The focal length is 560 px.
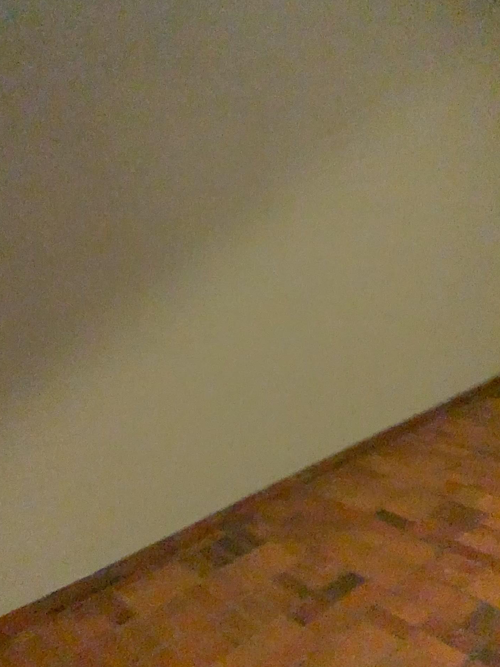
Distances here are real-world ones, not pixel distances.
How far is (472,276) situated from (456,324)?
347 mm

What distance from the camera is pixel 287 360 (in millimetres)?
3107

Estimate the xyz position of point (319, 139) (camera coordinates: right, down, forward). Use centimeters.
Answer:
(38, -107, 308)

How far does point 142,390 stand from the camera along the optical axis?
2.52 meters

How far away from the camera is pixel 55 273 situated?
2.18 m

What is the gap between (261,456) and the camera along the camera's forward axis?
309 cm

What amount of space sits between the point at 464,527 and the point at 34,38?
281cm

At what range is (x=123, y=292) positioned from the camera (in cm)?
239

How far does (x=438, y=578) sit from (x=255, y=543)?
2.74 ft

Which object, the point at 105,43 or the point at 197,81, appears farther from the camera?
the point at 197,81

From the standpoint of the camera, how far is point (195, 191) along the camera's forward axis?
8.39ft

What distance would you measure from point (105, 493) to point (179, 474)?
0.40 metres

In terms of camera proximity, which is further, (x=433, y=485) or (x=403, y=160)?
(x=403, y=160)

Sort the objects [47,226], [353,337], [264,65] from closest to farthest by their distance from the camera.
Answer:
[47,226] < [264,65] < [353,337]

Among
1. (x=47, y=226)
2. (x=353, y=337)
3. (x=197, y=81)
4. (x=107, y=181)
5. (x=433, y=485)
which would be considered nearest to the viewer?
(x=47, y=226)

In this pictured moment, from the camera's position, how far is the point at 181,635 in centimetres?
216

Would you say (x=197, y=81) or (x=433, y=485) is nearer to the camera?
(x=197, y=81)

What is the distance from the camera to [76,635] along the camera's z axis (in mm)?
2188

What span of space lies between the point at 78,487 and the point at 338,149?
225 centimetres

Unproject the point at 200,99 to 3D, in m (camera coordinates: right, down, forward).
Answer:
(-0.23, -1.06, 2.53)

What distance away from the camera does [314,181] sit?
307cm

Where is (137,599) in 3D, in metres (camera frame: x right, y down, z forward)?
(-0.47, 1.12, 2.37)

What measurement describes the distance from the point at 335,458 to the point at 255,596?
1296 millimetres
